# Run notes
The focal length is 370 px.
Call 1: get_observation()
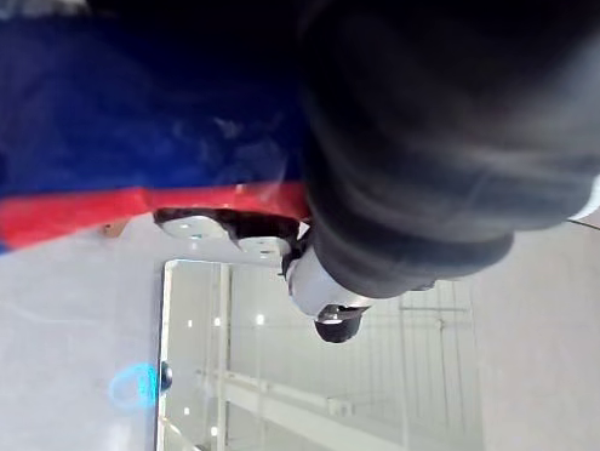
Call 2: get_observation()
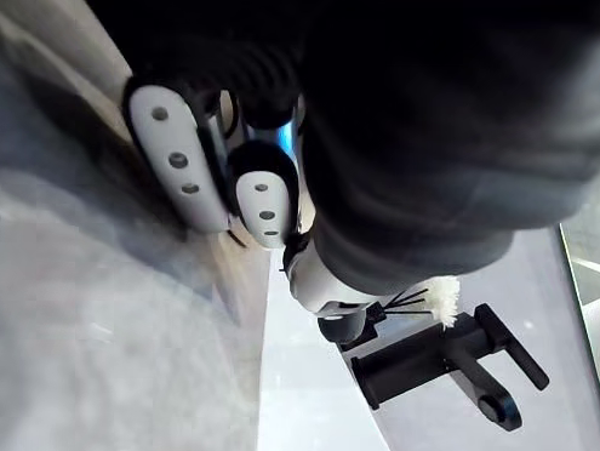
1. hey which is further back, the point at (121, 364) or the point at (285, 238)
point at (285, 238)
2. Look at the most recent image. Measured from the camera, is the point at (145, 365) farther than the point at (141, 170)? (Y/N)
N
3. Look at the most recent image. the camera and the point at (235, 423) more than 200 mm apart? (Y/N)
N
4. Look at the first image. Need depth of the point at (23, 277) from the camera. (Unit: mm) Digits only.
384
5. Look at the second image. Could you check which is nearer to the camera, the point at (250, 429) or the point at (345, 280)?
point at (345, 280)
